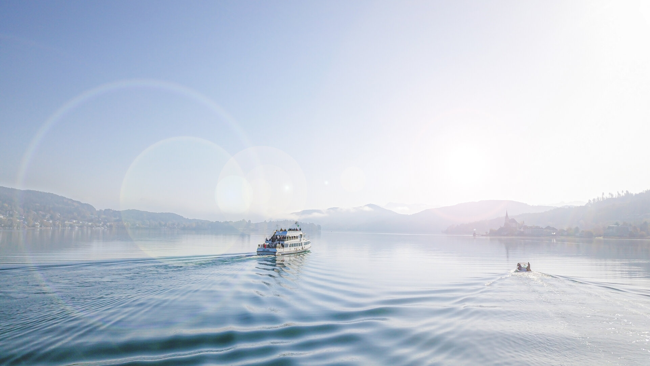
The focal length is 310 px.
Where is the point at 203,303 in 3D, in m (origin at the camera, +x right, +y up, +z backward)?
(-9.13, -9.10, -23.34)

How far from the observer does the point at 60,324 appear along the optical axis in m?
16.7

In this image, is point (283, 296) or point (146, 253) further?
point (146, 253)

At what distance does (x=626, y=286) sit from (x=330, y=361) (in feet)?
130

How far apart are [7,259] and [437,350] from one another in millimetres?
61237

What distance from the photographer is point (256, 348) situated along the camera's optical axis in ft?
47.2

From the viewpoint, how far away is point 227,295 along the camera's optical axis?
26844mm

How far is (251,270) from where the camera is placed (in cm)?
4259

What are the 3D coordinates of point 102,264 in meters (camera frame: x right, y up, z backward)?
(-30.84, -11.30, -42.94)

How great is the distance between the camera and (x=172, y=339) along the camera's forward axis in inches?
602

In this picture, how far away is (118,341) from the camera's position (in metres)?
14.8

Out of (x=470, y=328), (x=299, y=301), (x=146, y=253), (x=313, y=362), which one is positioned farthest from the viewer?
(x=146, y=253)

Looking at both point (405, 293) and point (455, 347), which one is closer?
point (455, 347)

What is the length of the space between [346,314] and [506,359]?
959 centimetres

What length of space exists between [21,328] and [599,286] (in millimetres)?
49865

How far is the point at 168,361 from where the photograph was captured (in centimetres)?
1262

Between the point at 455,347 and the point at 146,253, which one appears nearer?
the point at 455,347

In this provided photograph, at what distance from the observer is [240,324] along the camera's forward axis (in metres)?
18.2

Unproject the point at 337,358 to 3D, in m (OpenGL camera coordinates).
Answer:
(0.56, -7.77, -13.72)

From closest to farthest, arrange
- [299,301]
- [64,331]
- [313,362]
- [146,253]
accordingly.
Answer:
1. [313,362]
2. [64,331]
3. [299,301]
4. [146,253]

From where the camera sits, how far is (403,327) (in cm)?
1862

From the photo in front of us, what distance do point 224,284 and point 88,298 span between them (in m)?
11.9

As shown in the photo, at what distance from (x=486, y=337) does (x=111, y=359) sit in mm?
18663
